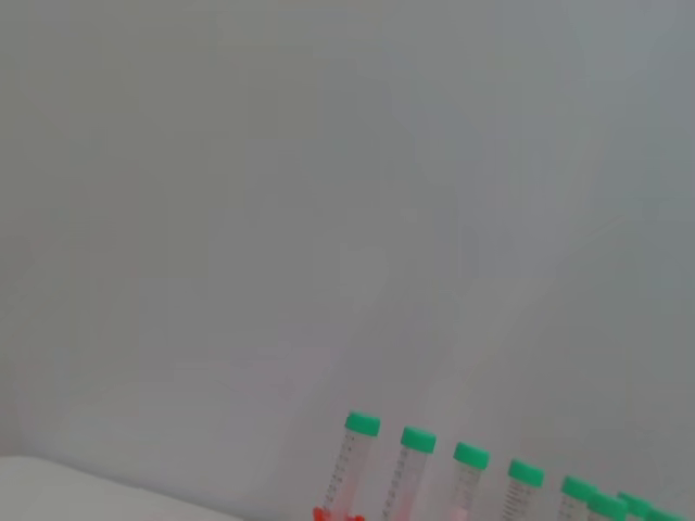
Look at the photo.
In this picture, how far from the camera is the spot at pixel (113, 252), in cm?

48.4 centimeters

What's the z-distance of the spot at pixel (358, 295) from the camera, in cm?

49.3 centimeters

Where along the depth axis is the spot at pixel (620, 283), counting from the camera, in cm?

49.6 centimeters

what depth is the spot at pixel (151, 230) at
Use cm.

48.4 centimeters

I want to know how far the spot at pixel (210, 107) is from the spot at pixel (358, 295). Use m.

0.175 meters

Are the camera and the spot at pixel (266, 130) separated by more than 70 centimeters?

no

